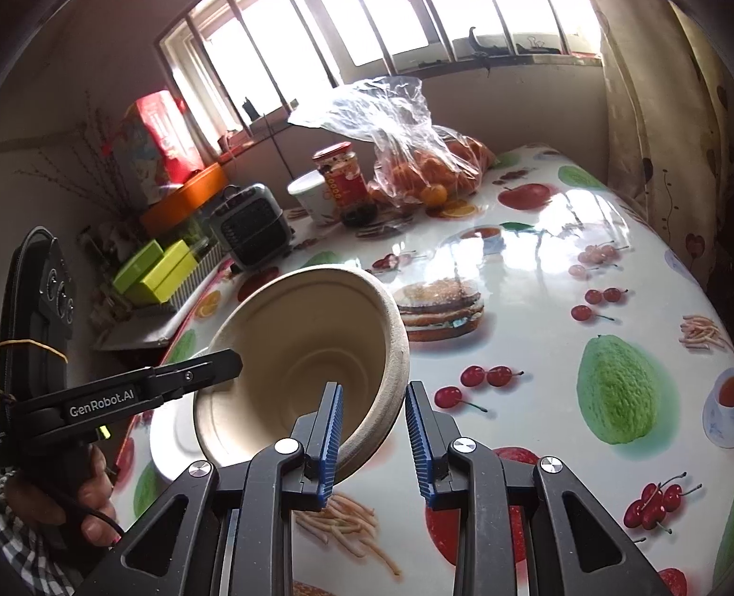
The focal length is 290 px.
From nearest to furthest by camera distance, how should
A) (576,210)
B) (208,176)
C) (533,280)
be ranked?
1. (533,280)
2. (576,210)
3. (208,176)

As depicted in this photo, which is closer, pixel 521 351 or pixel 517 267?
pixel 521 351

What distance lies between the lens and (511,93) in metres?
0.455

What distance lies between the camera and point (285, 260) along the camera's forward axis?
0.479 m

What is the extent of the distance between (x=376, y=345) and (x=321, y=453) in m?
0.085

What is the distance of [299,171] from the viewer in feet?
2.331

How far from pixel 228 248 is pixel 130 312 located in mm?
611

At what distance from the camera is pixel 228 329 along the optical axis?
7.00 inches

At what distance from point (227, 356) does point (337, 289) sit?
3.09 inches

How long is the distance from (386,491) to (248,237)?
0.431 meters

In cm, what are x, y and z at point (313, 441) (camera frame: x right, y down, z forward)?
(-1.6, 4.3, 7.9)

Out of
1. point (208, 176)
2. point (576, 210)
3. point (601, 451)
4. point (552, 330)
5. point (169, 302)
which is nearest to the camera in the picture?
point (601, 451)

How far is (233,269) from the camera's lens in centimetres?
52.5

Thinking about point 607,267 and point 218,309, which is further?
point 218,309

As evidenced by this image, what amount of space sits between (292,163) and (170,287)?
0.441m

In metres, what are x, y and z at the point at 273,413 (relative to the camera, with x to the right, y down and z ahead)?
(-0.061, 0.074, 0.170)

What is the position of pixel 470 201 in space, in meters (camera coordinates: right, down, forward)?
(0.156, -0.148, 0.406)

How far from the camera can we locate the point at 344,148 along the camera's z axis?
1.281 ft

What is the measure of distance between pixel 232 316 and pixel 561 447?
23.4 centimetres

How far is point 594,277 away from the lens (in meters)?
0.217

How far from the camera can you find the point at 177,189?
0.594 m

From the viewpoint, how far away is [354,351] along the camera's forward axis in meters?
0.173

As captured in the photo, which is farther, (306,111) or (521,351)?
(306,111)
